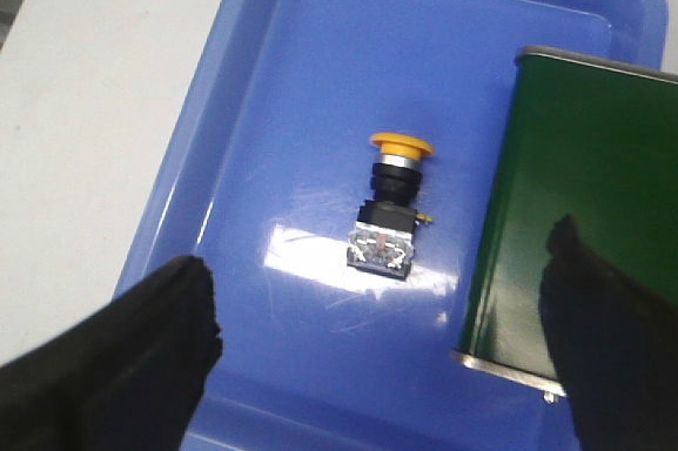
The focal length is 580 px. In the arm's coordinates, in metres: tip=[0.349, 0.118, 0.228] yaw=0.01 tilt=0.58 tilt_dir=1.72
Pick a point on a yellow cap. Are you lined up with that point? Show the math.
Yellow cap: pixel (393, 143)
Where the gripper would land: (398, 299)
Error right in the picture ~ -0.004 m
Error up in the picture ~ 0.084 m
Picture right, in the arm's axes = (cos(yaw), sin(yaw)) = (cos(0.01), sin(0.01)) = (1.000, 0.010)
Picture up, in the arm's axes = (-sin(yaw), cos(yaw)) = (-0.010, 1.000)
Move = error right * picture right + error up * picture up = -0.004 * (1.000, 0.010) + 0.084 * (-0.010, 1.000) = (-0.005, 0.084) m
Goal = tip + move = (0.349, 0.118) + (-0.005, 0.084) = (0.344, 0.202) m
Distance to move = sqrt((-0.005)**2 + 0.084**2) = 0.084 m
Lined up (within 0.02 m)? 0.084 >= 0.02, so no
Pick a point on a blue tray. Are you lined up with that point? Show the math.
Blue tray: pixel (364, 22)
Where the gripper would land: (398, 299)
Error right in the picture ~ -0.025 m
Error up in the picture ~ 0.173 m
Picture right, in the arm's axes = (cos(yaw), sin(yaw)) = (cos(0.01), sin(0.01)) = (1.000, 0.010)
Picture up, in the arm's axes = (-sin(yaw), cos(yaw)) = (-0.010, 1.000)
Move = error right * picture right + error up * picture up = -0.025 * (1.000, 0.010) + 0.173 * (-0.010, 1.000) = (-0.027, 0.173) m
Goal = tip + move = (0.349, 0.118) + (-0.027, 0.173) = (0.322, 0.291) m
Distance to move = sqrt((-0.027)**2 + 0.173**2) = 0.175 m
Lined up (within 0.02 m)? 0.175 >= 0.02, so no
